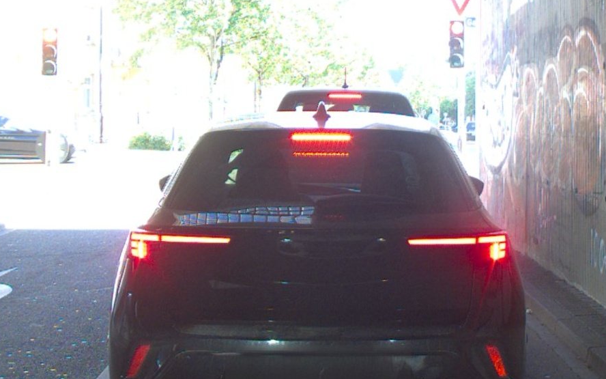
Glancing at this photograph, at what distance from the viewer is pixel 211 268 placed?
441 cm

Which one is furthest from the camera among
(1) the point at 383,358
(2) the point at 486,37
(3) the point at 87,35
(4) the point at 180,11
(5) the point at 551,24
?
(3) the point at 87,35

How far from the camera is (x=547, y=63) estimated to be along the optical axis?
10901 millimetres

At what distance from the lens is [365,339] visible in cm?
420

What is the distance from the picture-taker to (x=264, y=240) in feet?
14.3

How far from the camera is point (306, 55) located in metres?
68.5

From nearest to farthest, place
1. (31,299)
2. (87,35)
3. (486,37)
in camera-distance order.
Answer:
(31,299)
(486,37)
(87,35)

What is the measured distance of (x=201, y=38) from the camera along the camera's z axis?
63.6 metres

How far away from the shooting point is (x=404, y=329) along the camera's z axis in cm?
428

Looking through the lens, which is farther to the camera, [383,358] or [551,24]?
[551,24]

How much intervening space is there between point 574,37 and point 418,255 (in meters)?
5.94

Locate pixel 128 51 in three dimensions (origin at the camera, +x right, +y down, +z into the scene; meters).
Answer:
(-10.07, -7.62, 64.25)

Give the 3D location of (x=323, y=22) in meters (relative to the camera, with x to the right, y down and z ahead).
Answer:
(1.46, -11.25, 77.42)

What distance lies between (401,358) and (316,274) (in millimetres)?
469

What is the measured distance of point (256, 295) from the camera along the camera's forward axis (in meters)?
4.37

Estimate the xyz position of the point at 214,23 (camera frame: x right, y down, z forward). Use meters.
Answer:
(-4.25, -7.64, 53.27)

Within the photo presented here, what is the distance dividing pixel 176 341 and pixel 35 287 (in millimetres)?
5977

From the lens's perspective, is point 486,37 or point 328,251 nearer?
point 328,251

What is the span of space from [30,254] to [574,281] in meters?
6.08

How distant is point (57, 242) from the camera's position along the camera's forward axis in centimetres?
1374

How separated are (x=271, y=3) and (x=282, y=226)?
51.7 meters

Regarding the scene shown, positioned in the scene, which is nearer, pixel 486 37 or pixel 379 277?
pixel 379 277

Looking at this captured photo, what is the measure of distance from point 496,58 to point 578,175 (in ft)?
15.9
